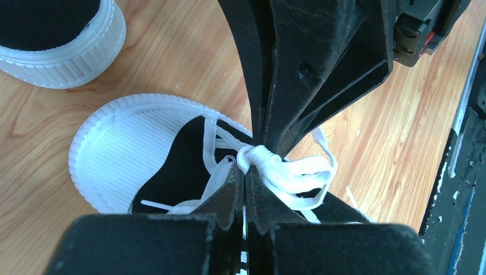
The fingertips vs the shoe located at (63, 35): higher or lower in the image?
Lower

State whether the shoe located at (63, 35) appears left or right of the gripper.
Left

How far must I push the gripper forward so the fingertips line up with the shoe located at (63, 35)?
34 mm

